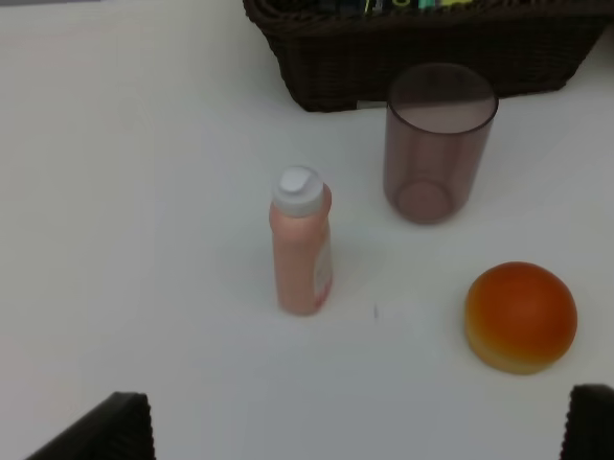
**Question:** As the frame is displayed, does the fruit near (520,317) sit down or up from the pink bottle?
**Answer:** down

**Question:** gripper right or left of the pink bottle?
**Answer:** right

**Question:** Which direction should the gripper move sideways to give the fruit near (520,317) a wide berth?
**Answer:** left

**Question:** Will moving the gripper forward by 6in overshoot the fruit near (520,317) at the fingertips? (Y/N)
**Answer:** N

